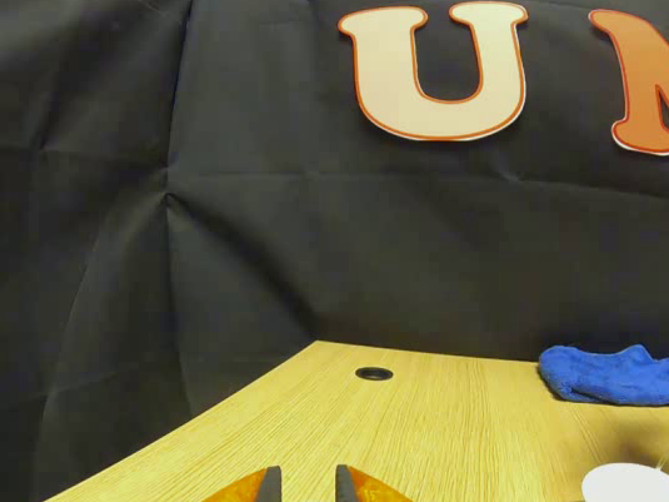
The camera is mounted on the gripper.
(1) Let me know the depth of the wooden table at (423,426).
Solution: About 0.394 m from the camera.
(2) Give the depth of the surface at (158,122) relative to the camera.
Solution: About 0.644 m from the camera.
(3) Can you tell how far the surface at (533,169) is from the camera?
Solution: It's roughly 0.585 m from the lens.
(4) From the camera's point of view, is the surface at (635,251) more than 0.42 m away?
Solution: yes
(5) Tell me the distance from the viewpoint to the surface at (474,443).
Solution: About 0.350 m from the camera.
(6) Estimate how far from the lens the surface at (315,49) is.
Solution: 0.670 m, roughly.
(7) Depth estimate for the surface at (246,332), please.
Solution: 0.714 m, roughly.
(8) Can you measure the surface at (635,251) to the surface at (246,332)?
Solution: My estimate is 0.716 m.
